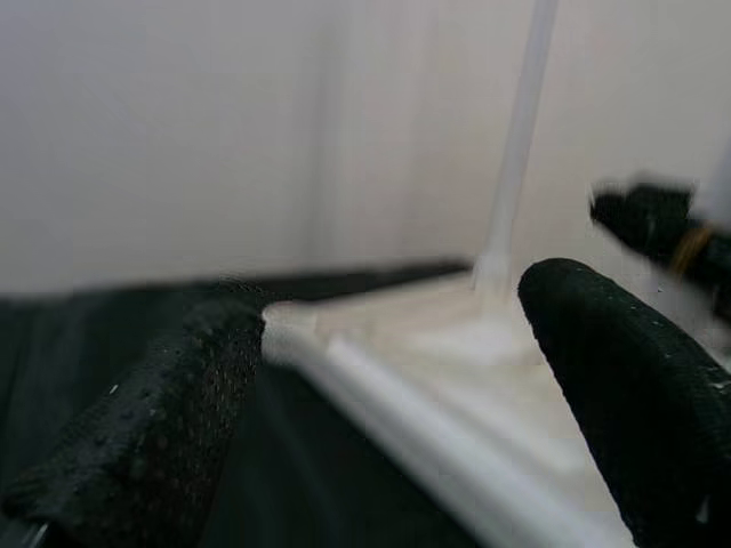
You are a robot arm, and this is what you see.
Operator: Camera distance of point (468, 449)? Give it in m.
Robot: 0.317 metres.
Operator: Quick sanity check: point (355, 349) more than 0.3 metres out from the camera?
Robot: Yes.
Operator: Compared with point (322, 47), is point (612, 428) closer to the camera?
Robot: Yes.
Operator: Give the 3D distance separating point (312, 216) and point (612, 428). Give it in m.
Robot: 0.618 metres.
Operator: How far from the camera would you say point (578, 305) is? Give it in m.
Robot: 0.085 metres.
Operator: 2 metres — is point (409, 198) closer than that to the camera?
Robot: Yes.
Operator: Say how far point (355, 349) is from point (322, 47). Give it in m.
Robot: 0.403 metres.
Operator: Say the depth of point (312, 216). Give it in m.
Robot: 0.670 metres.
